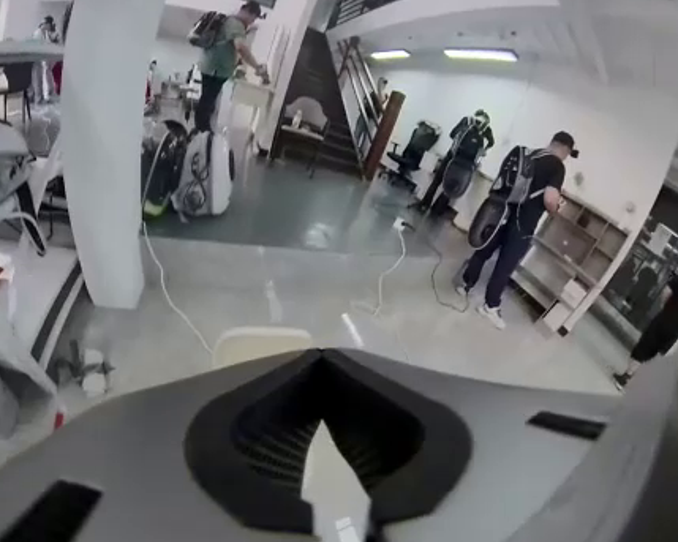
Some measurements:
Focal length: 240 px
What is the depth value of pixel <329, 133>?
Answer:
2942 millimetres
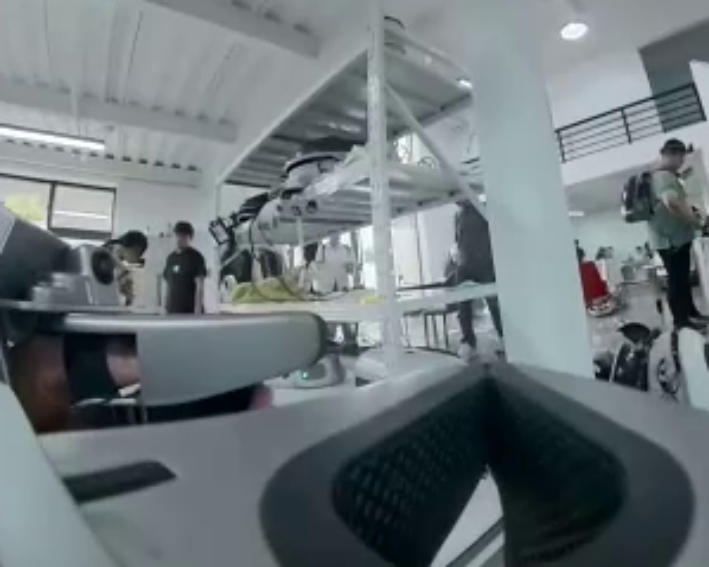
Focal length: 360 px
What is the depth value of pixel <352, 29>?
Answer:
1890 millimetres
